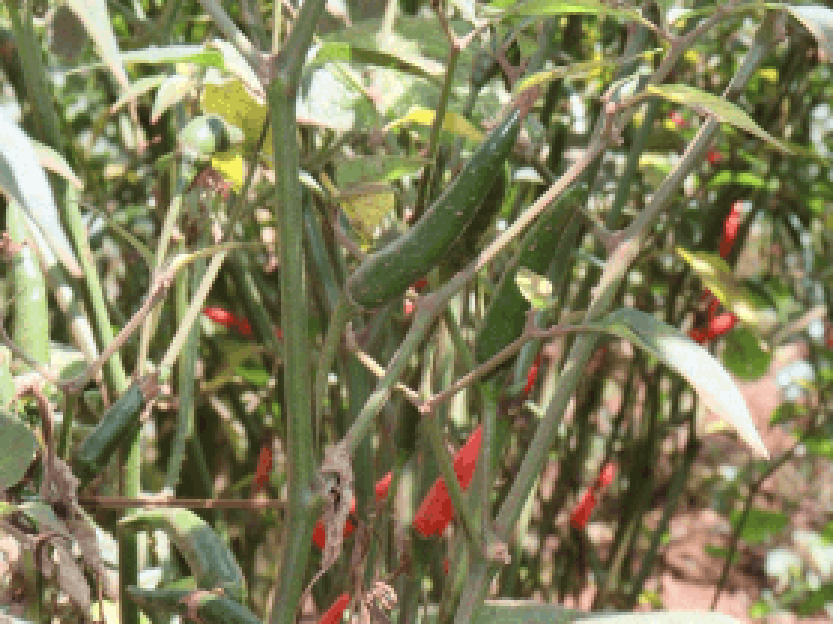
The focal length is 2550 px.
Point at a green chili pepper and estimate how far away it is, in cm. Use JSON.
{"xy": [434, 225], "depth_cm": 65.8}
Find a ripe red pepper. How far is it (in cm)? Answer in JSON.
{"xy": [440, 494], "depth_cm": 77.7}
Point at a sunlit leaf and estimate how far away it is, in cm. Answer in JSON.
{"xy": [691, 368], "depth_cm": 65.6}
